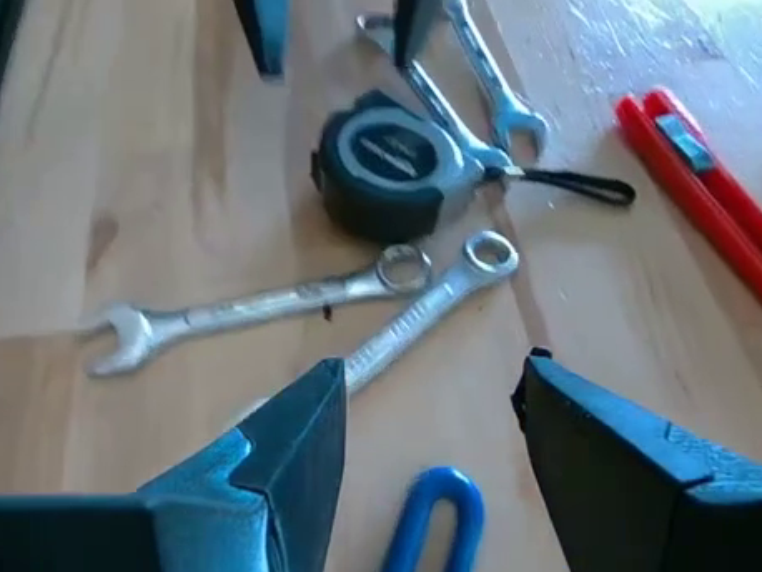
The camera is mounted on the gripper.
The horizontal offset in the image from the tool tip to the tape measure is 0.7 cm left.
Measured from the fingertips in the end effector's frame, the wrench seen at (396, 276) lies 0.6 cm left, 2.0 cm down and 12.1 cm forward.
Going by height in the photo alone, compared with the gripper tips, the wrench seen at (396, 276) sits higher.
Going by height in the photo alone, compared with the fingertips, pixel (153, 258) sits higher.
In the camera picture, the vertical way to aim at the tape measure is up.
